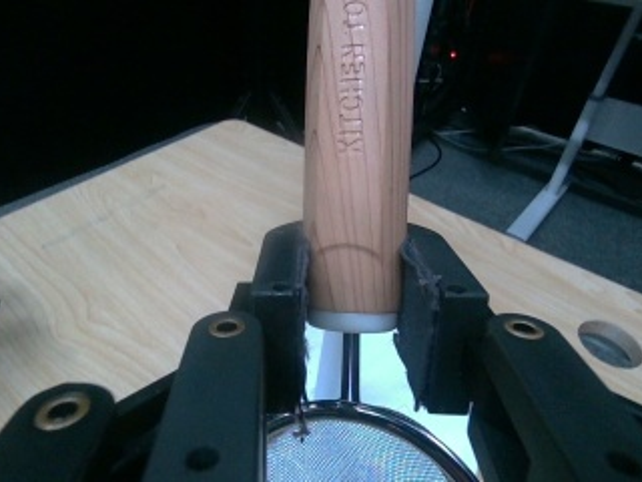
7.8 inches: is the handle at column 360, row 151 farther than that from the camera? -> no
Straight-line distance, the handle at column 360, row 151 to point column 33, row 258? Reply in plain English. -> As the crow flies, the handle at column 360, row 151 to point column 33, row 258 is 17.2 inches.
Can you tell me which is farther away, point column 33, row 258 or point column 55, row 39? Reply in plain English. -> For point column 33, row 258 versus point column 55, row 39, the deeper object is point column 55, row 39.
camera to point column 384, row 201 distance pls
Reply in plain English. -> Point column 384, row 201 has a depth from the camera of 3.7 inches.
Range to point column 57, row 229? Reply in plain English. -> The distance from the camera to point column 57, row 229 comes out to 17.7 inches.
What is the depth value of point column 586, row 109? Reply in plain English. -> Point column 586, row 109 lies at roughly 55.3 inches from the camera.
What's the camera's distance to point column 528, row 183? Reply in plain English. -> From the viewpoint of this photo, point column 528, row 183 is 66.5 inches away.
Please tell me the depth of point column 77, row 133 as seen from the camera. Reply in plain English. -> In camera coordinates, point column 77, row 133 has a depth of 50.6 inches.
